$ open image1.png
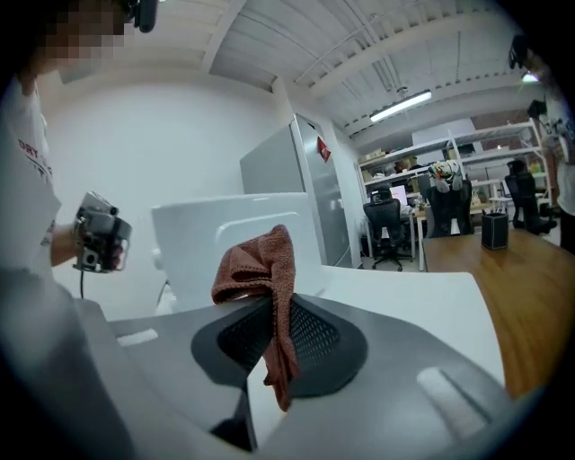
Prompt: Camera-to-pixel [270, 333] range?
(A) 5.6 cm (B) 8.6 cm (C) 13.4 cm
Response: B

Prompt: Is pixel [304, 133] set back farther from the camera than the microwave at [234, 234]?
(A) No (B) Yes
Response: B

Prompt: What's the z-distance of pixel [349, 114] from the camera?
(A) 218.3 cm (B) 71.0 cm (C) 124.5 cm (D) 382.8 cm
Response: A

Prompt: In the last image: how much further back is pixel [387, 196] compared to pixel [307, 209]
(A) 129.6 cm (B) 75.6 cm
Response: A

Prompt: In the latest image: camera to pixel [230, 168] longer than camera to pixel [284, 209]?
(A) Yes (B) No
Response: A

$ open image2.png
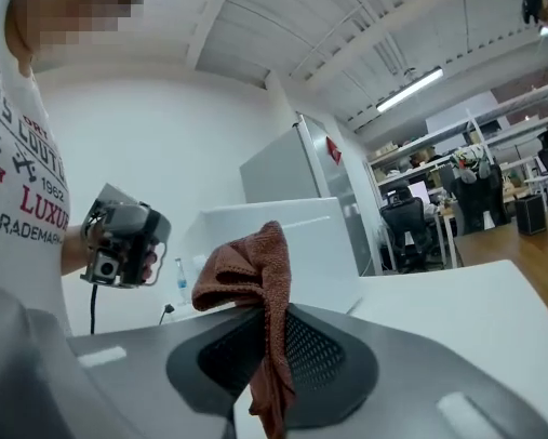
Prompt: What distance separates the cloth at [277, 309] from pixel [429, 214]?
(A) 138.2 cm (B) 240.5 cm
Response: B

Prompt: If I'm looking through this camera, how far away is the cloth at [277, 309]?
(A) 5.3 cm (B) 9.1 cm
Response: B

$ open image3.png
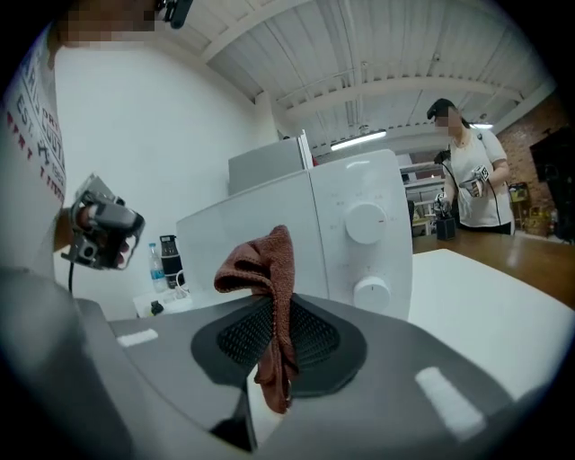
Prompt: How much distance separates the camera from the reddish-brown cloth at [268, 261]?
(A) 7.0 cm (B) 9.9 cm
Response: B

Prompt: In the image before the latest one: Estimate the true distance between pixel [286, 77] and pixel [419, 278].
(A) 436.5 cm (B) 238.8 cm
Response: B

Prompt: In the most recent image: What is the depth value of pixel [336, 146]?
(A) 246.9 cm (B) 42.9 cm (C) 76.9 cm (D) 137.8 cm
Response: A

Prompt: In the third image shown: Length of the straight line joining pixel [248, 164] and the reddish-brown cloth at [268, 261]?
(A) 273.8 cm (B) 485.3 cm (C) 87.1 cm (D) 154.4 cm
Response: C

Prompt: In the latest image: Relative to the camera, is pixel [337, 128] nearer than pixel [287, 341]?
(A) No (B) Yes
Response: A

